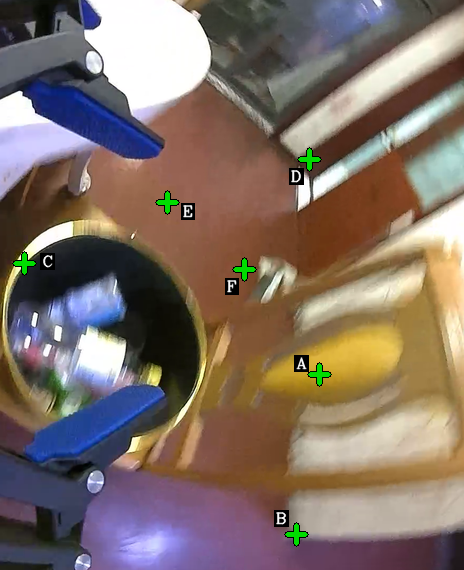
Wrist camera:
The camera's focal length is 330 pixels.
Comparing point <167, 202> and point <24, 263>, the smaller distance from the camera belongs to point <24, 263>.
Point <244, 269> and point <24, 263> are five feet apart.
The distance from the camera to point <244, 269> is five feet.
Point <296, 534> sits three feet from the camera.
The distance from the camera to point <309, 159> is nine feet.
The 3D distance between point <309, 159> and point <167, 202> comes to six feet.
